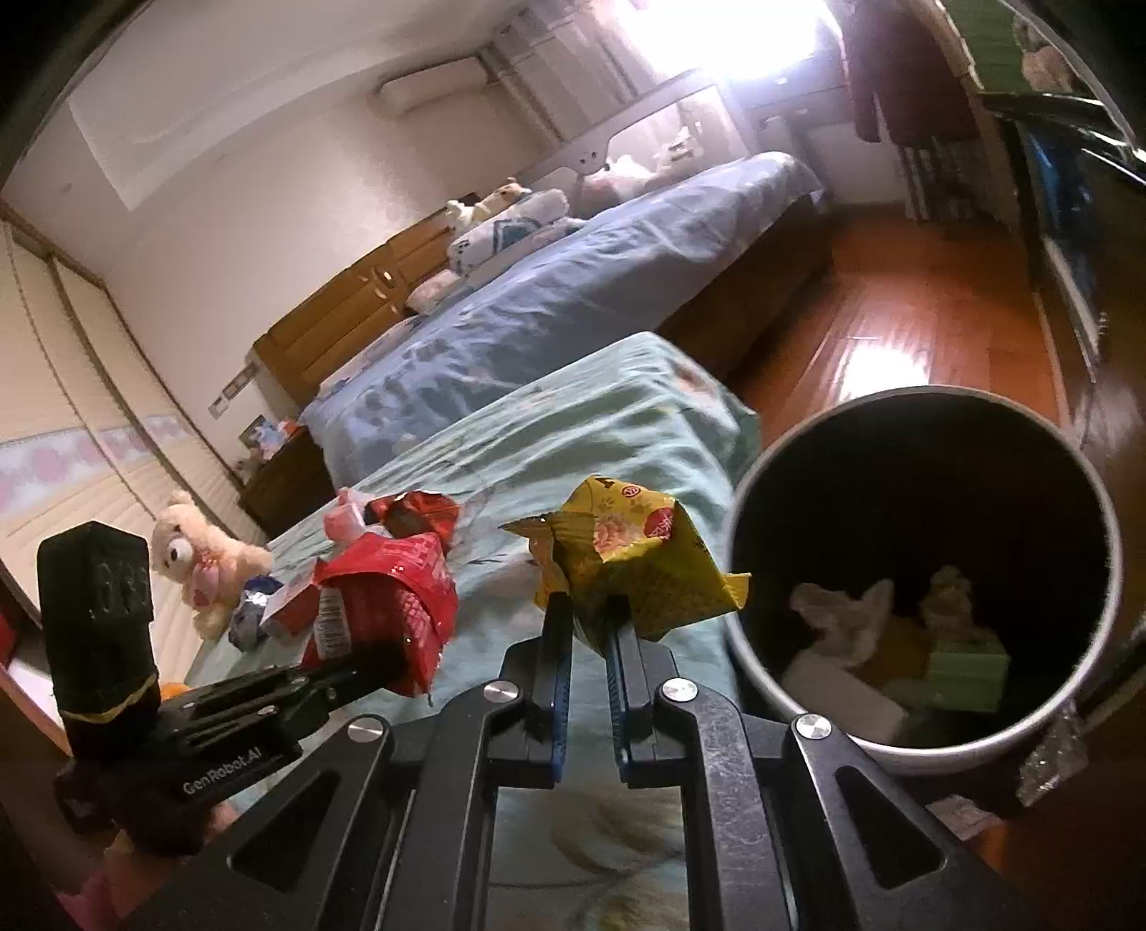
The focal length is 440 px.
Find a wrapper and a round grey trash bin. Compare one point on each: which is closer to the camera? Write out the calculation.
Wrapper: pixel (618, 538), depth ≈ 11.5 cm
Round grey trash bin: pixel (904, 483), depth ≈ 20.6 cm
Compare the depths: 11.5 < 20.6
Answer: wrapper
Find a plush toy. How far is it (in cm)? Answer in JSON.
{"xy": [463, 218], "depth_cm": 150.9}
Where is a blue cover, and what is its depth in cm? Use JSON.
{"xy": [610, 282], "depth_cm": 71.2}
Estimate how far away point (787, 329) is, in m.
1.123
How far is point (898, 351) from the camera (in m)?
0.841
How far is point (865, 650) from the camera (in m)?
0.205
